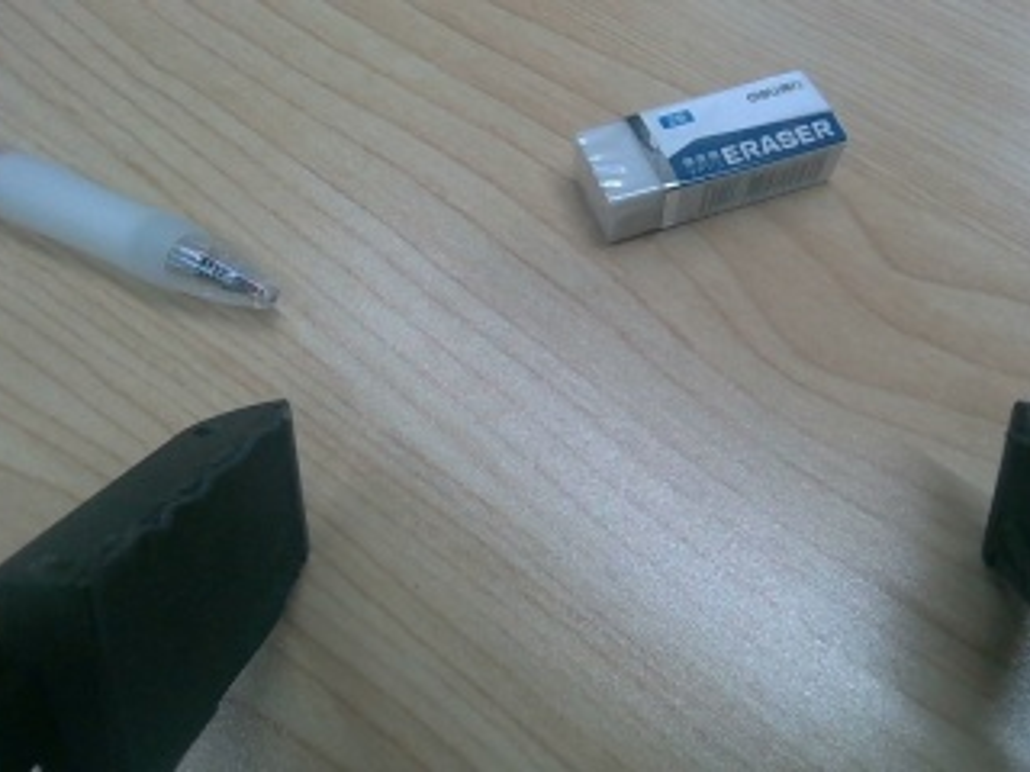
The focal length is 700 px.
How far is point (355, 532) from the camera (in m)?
0.098
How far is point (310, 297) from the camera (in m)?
0.115
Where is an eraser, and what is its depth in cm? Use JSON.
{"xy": [709, 152], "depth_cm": 11.5}
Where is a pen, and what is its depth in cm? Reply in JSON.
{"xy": [30, 191], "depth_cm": 11.4}
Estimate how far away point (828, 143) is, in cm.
11.6
